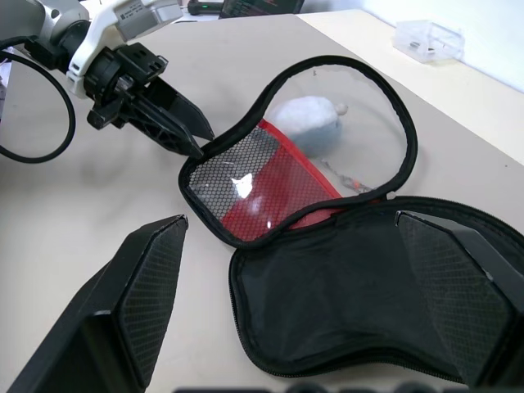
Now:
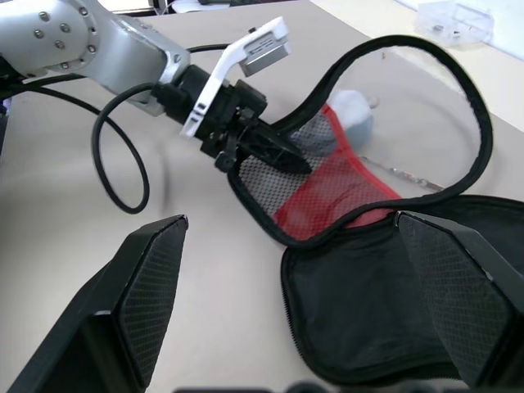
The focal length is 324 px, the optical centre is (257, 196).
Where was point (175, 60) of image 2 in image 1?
moved
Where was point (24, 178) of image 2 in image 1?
out of view
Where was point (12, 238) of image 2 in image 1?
out of view
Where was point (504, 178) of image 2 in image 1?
[467, 185]
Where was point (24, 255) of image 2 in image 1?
out of view
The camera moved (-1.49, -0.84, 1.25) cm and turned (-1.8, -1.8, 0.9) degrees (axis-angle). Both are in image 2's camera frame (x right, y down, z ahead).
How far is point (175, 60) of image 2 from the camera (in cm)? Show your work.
In image 1: it moved, so can't triangulate
Estimated depth ≈ 24.3 cm
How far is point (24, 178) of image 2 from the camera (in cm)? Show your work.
In image 1: out of view, so can't triangulate
Estimated depth ≈ 31.3 cm
